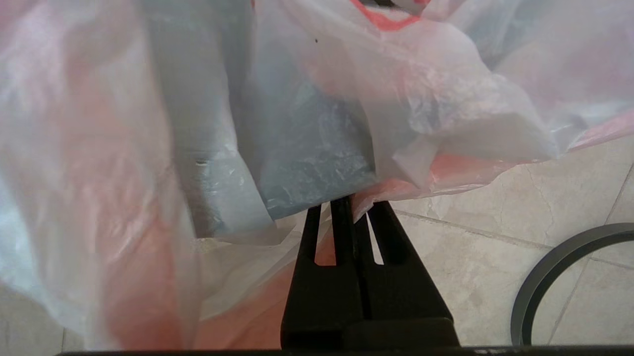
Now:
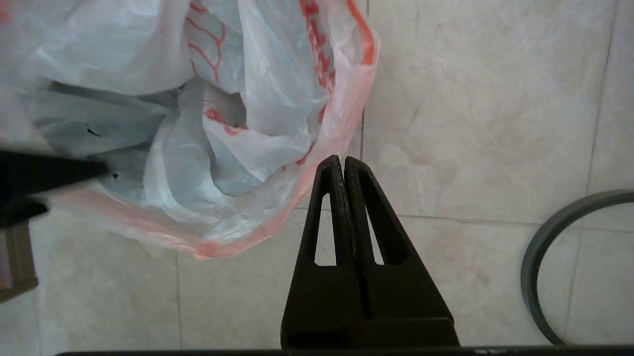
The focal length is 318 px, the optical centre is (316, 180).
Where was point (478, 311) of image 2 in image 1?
[461, 333]
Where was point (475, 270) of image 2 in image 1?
[471, 288]
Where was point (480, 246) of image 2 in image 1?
[484, 262]
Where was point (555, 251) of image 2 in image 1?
[557, 279]
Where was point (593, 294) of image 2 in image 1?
[577, 327]
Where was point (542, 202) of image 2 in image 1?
[561, 224]
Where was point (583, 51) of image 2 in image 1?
out of view
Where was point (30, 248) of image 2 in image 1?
out of view
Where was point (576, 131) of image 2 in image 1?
[619, 151]
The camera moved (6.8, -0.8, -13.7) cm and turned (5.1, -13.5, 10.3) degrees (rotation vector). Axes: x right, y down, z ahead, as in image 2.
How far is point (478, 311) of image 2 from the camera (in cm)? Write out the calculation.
Same point in image 1: (461, 333)
Lens distortion: small
Corrected for the turn = (461, 333) rotated by (-5.1, 13.5, -10.3) degrees = (611, 357)
Parallax in x = 611 - 478 = 133 px
Pixels from centre = 611 - 316 = 295 px
Depth = (focal length * move right - pixels from centre * move ahead) / parallax = (318 * 6.8 - 295 * (-13.7)) / 133 = (2162.4 - (-4041.5)) / 133 = 6203.9 / 133 = 46.6 cm
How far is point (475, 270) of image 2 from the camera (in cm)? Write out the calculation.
Same point in image 1: (471, 288)
Lens distortion: small
Corrected for the turn = (471, 288) rotated by (-5.1, 13.5, -10.3) degrees = (611, 299)
Parallax in x = 611 - 475 = 136 px
Pixels from centre = 611 - 316 = 295 px
Depth = (focal length * move right - pixels from centre * move ahead) / parallax = (318 * 6.8 - 295 * (-13.7)) / 136 = (2162.4 - (-4041.5)) / 136 = 6203.9 / 136 = 45.6 cm
